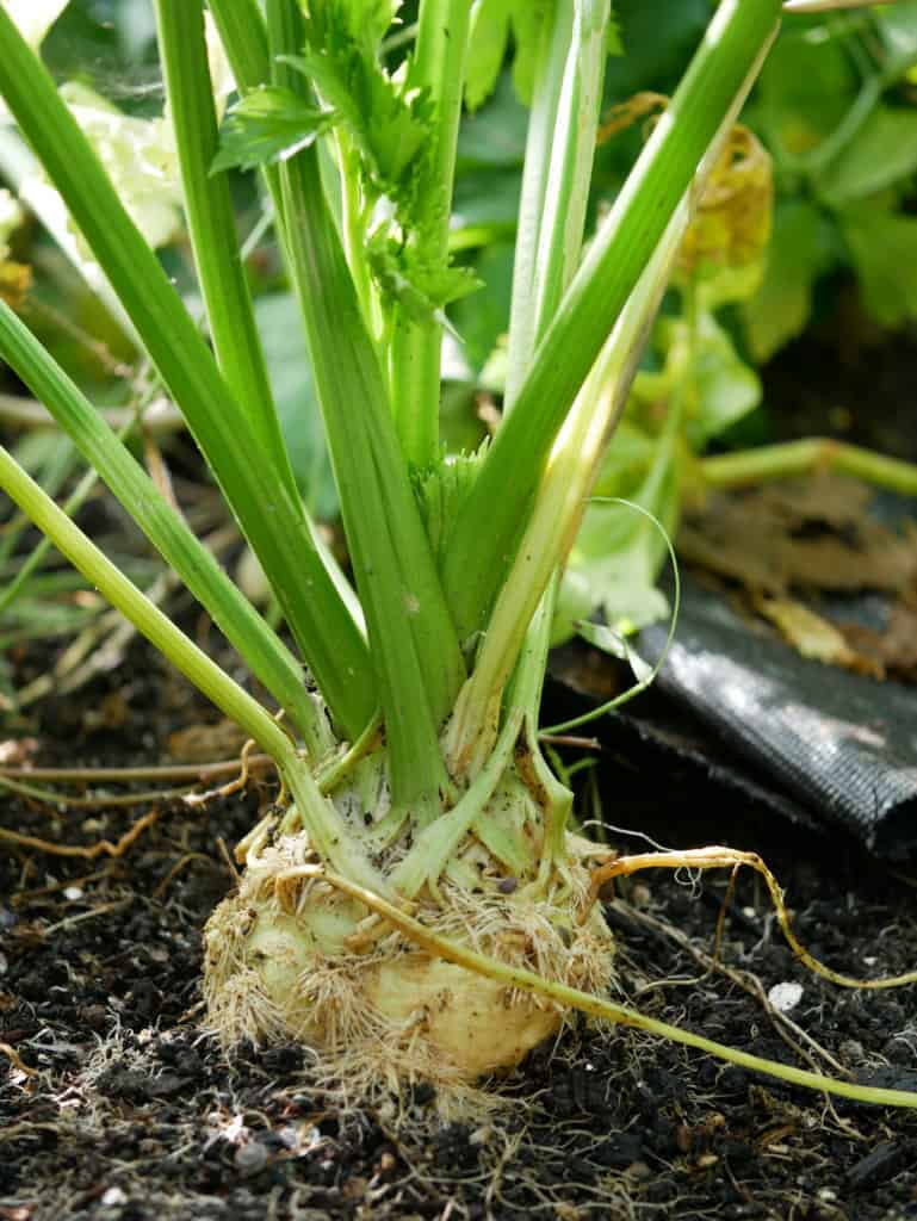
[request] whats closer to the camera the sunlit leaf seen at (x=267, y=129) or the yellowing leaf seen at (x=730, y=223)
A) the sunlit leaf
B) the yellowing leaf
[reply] A
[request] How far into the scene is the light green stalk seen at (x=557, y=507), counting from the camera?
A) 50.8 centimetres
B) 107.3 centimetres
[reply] A
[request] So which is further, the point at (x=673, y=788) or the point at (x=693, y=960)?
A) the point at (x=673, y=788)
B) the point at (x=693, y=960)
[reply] A
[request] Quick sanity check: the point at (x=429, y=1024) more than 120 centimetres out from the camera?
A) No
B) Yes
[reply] A
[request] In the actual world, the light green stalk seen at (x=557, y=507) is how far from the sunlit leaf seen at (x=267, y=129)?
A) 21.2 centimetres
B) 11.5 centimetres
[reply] B
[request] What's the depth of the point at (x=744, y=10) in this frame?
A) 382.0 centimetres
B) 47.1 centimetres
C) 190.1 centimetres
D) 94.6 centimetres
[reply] B
